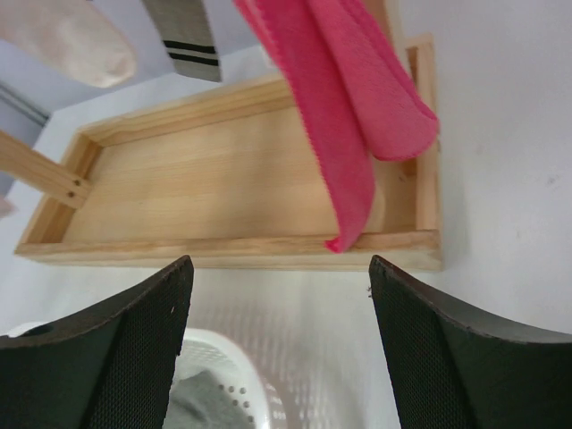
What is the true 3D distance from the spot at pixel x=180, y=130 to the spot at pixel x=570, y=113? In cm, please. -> 47.5 centimetres.
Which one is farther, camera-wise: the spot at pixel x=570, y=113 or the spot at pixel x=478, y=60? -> The spot at pixel x=478, y=60.
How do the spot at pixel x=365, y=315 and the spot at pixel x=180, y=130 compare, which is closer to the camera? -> The spot at pixel x=365, y=315.
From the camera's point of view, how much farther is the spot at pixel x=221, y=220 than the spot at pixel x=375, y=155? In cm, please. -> 18.9 centimetres.
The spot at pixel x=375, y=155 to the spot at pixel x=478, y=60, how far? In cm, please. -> 23.8 centimetres.
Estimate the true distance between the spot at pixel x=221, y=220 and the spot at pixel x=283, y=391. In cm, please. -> 20.2 centimetres.
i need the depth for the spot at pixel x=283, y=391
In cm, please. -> 30.2 centimetres.
